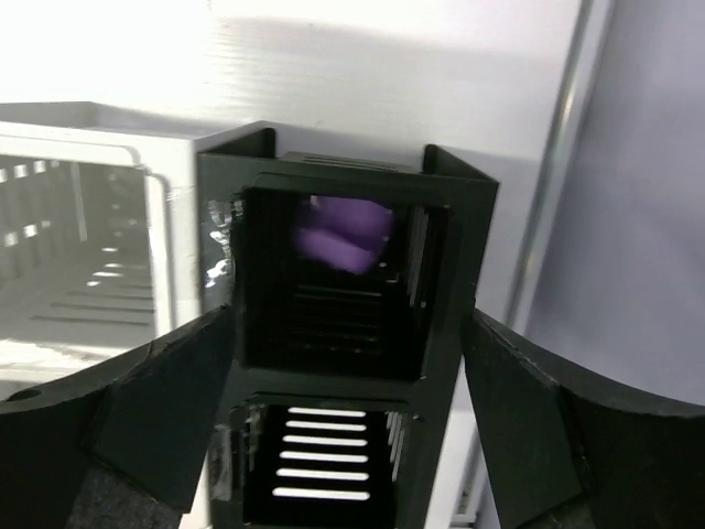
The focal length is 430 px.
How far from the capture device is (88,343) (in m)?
0.174

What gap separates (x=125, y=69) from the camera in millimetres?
253

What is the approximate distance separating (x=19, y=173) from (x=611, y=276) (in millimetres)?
318

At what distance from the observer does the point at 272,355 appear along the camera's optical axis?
18.3 cm

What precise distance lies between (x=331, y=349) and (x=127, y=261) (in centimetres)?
14.7

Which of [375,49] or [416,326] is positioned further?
[375,49]

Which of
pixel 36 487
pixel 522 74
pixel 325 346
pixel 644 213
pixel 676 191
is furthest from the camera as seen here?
pixel 522 74

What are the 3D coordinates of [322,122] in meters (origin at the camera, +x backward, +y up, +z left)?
(-0.267, 0.086, 0.024)

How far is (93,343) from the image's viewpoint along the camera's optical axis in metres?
0.174

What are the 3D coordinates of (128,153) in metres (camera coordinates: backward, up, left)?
(-0.146, 0.037, 0.079)

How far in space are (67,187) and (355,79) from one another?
170 mm

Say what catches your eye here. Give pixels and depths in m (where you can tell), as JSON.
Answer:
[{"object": "white container", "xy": [100, 277], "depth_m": 0.232}, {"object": "blurred purple brick", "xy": [344, 234]}, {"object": "black container", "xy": [441, 187], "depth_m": 0.153}]

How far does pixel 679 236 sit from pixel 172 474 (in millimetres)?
241

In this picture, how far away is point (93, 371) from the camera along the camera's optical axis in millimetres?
90

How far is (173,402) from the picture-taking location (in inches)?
4.06

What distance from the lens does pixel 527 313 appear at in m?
0.330

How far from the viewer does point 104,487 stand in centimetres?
7.6

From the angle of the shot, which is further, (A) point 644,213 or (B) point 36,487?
(A) point 644,213
